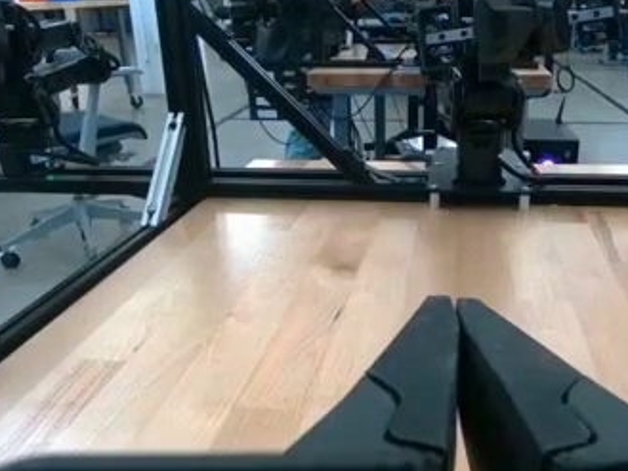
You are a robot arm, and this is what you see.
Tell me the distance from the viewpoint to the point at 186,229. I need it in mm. 720 mm.
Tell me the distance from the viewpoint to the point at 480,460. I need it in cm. 8.4 cm.
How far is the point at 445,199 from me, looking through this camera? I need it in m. 0.734 m.
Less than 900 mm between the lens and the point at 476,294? Yes.
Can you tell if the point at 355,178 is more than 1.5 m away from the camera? No.
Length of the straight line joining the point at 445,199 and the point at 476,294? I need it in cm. 23.5 cm.
